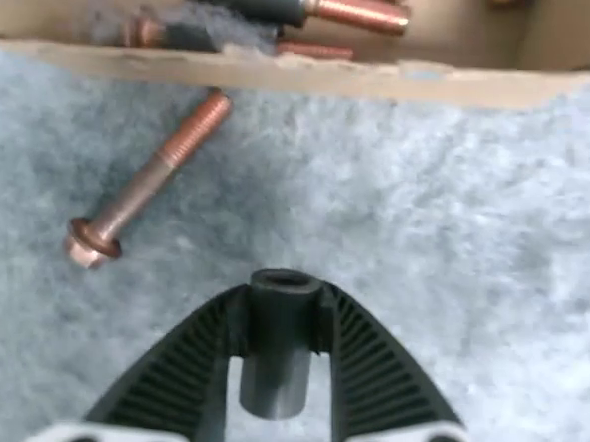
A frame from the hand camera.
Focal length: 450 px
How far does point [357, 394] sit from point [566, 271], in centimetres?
9.3 centimetres
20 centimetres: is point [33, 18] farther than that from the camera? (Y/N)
N
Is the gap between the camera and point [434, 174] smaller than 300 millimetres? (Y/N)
Y
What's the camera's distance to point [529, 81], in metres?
0.101 metres
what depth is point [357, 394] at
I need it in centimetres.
8.6 centimetres
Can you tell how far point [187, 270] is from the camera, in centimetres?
16.1 centimetres
